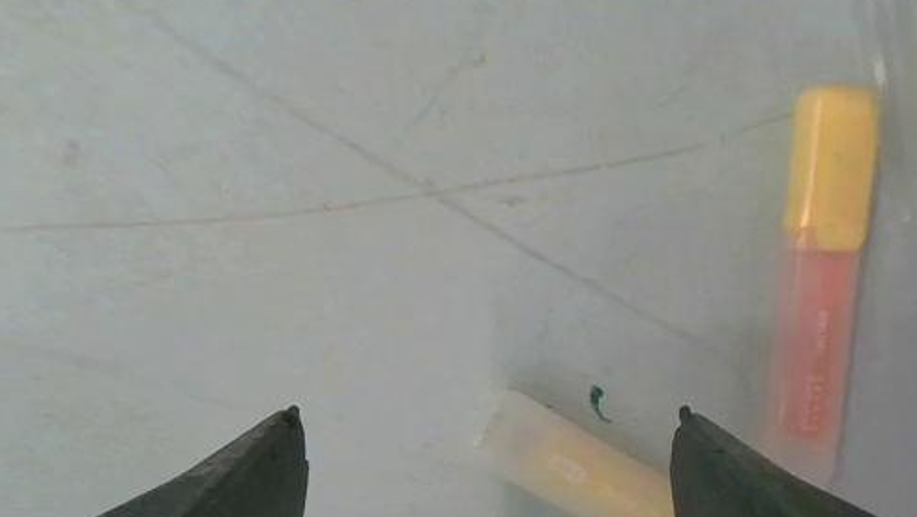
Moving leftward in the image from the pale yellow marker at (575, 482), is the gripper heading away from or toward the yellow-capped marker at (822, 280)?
away from

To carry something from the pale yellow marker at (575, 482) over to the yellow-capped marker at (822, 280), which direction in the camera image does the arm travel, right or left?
right

